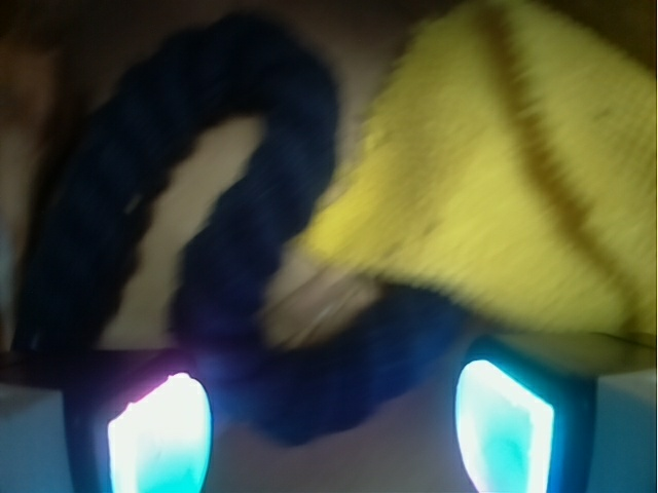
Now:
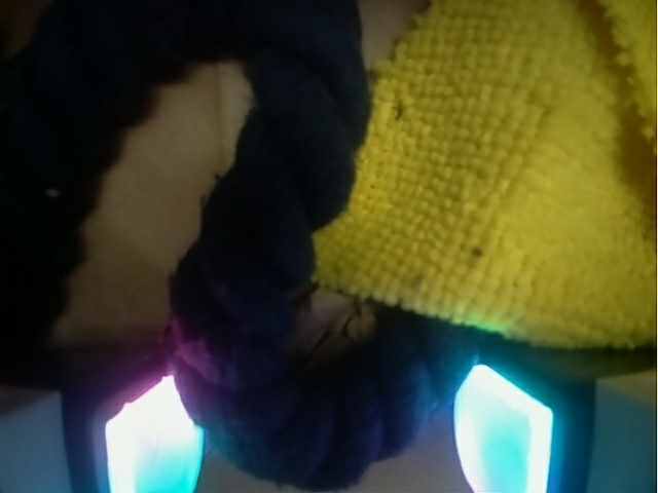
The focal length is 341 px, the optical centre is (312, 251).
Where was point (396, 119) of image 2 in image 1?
[382, 142]
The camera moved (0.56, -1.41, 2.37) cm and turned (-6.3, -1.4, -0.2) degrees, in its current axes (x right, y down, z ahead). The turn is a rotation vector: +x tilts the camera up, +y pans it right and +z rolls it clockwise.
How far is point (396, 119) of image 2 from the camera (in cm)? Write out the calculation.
Match in image 1: (382, 142)
Lens distortion: small
Corrected for the turn = (382, 142) rotated by (6.3, 1.4, 0.2) degrees = (394, 99)
Disparity in y = 99 - 119 = -20 px
Pixels from centre = 99 - 251 = -152 px
Depth = (focal length × move down - pixels from centre × move ahead) / disparity = (341 × (-1.41) - (-152) × 2.37) / (-20) = (-480.81 - (-360.24)) / (-20) = -120.57 / (-20) = 6.0 cm
